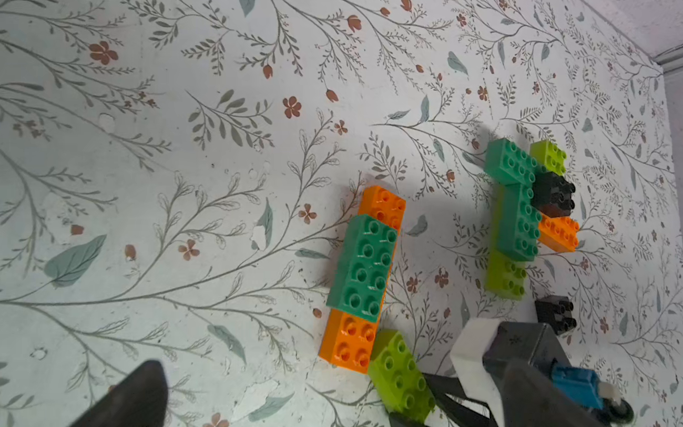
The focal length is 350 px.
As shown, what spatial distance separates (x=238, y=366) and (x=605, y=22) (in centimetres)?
73.9

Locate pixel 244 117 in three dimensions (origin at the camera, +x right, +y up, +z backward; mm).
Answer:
(-71, 67, -254)

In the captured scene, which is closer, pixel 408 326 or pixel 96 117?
pixel 96 117

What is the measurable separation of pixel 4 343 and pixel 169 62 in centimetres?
17.4

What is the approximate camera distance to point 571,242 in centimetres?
37.5

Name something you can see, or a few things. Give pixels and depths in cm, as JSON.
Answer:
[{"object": "lime brick", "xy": [400, 376], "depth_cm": 27.2}, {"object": "loose black brick", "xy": [554, 310], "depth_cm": 38.5}]

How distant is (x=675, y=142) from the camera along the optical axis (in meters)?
0.689

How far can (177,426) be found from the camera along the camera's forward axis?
221 mm

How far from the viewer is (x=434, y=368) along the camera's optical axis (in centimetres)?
31.6

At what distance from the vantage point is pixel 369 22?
1.042 feet

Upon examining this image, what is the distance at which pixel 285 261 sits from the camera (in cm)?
26.1

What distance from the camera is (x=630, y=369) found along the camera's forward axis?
492 millimetres

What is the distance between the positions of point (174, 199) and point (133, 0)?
0.419 feet

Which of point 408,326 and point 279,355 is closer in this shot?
point 279,355

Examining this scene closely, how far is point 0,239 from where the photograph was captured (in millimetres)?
187

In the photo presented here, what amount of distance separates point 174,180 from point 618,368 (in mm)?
567

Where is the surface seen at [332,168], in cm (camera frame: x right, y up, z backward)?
(-0.9, 3.5, -28.5)

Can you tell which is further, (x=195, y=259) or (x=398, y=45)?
(x=398, y=45)
